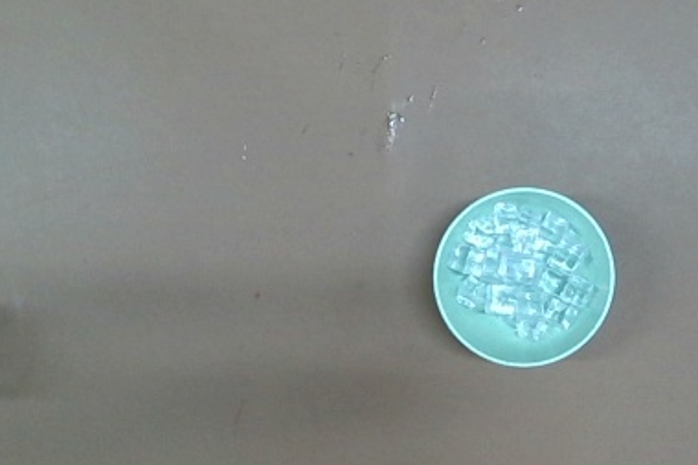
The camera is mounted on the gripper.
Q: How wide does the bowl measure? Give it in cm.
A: 13.7 cm.
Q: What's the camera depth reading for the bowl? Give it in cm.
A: 56.2 cm.
